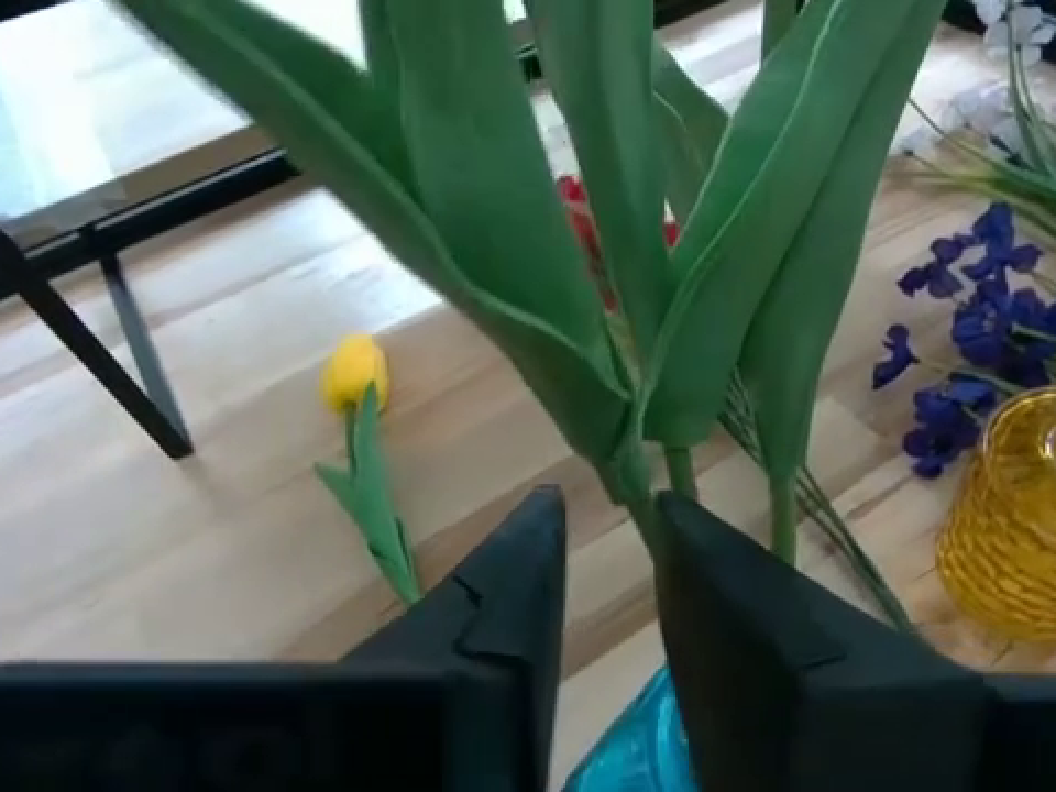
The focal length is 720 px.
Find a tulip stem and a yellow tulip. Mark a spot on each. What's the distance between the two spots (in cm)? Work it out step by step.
Tulip stem: at (676, 454), depth ≈ 11.5 cm
Yellow tulip: at (355, 370), depth ≈ 35.3 cm
Offset in the image plane ≈ 12.0 cm
Depth offset = 35.3 − 11.5 = 23.8 cm
Distance = √(offset in the image plane² + depth offset²) = √(12.0² + 23.8²) = 26.7 cm
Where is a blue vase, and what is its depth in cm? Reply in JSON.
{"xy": [632, 740], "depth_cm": 17.1}
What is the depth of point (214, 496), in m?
0.349
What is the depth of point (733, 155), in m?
0.099
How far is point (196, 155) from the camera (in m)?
0.274
